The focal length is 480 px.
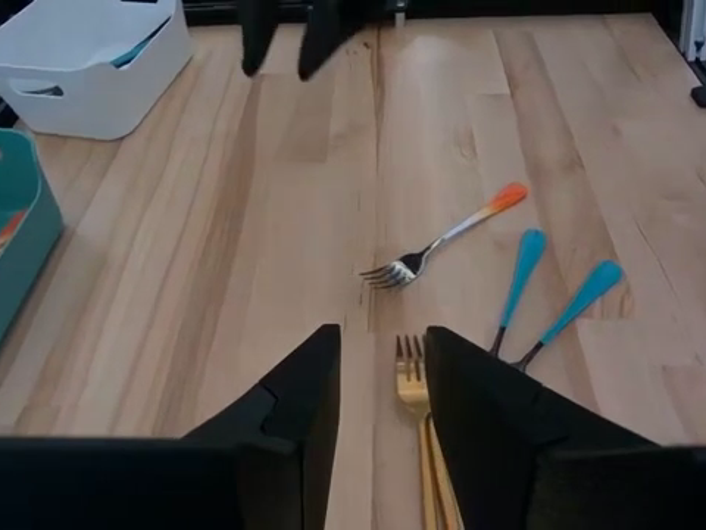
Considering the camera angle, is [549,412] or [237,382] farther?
[237,382]

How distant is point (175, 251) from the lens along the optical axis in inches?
15.07

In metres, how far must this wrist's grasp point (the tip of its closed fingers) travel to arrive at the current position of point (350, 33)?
0.231

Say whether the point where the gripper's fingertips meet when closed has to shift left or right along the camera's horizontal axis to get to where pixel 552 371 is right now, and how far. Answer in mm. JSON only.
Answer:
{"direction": "right", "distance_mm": 121}

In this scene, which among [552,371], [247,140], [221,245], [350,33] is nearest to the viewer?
[350,33]

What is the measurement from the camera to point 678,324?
327 millimetres

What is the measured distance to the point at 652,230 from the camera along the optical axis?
0.378m

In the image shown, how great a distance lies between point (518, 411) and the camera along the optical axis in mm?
66

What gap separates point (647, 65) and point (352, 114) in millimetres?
330

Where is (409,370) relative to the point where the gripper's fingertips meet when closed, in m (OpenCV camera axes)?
(0.027, 0.046, 0.188)

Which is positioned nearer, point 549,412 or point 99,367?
point 549,412

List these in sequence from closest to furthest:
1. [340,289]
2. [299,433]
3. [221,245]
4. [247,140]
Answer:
[299,433] < [340,289] < [221,245] < [247,140]

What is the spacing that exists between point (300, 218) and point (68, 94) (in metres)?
0.247

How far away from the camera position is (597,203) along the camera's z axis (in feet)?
1.304

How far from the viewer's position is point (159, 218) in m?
0.405

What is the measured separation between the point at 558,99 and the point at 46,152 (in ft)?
1.701

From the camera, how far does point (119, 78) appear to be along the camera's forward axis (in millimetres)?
447

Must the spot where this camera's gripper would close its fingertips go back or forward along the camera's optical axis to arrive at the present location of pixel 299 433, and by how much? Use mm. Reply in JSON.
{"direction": "back", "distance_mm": 50}

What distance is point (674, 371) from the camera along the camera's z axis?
0.306 meters

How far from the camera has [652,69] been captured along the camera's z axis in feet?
1.686

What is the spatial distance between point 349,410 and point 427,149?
0.259m

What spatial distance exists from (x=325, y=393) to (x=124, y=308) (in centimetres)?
32.2

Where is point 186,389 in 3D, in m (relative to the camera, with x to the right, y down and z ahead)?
(-0.110, 0.082, 0.310)

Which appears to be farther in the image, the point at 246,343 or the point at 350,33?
the point at 246,343

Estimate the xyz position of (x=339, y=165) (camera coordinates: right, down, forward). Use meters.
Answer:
(-0.013, -0.091, 0.438)

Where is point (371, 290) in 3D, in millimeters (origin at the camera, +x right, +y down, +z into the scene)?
(13, 19, 353)

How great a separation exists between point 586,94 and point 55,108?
0.524 meters
